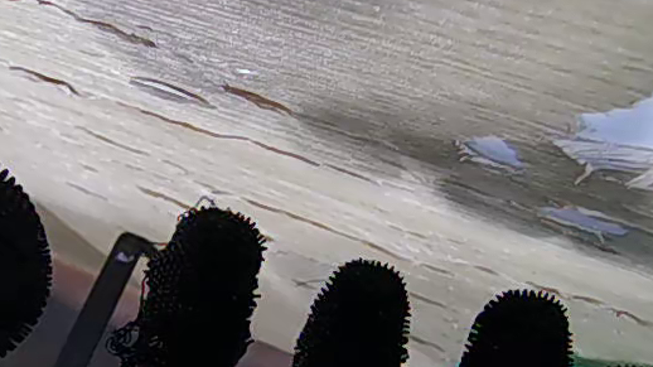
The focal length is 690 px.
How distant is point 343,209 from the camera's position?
177mm

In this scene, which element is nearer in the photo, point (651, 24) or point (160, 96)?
point (651, 24)

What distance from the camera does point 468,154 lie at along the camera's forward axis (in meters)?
0.124

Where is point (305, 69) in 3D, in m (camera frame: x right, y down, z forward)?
(-0.004, -0.019, 0.118)

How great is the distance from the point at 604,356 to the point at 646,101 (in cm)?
13.3

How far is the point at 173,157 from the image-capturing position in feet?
0.632

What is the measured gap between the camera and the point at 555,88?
0.098 meters

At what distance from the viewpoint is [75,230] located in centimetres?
40.3

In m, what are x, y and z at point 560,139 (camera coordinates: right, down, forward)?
(0.034, -0.006, 0.109)

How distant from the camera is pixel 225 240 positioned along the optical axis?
112mm

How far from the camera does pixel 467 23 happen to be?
0.303ft

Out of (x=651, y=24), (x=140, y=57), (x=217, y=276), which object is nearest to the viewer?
(x=651, y=24)

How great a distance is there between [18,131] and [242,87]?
0.137m

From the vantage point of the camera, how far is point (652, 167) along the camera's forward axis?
4.18 inches

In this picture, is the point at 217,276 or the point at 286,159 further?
the point at 286,159

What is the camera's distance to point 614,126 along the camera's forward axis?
10.1 cm

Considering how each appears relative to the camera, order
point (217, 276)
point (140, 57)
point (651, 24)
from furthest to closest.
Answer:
point (140, 57) > point (217, 276) > point (651, 24)

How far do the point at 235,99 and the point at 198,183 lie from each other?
0.237 feet

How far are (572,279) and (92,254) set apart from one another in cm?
38.1

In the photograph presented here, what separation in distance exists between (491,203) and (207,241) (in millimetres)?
59

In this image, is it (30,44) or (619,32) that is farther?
(30,44)

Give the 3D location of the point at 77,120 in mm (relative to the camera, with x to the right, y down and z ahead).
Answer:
(-74, -18, 198)

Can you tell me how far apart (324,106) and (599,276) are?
7.1cm
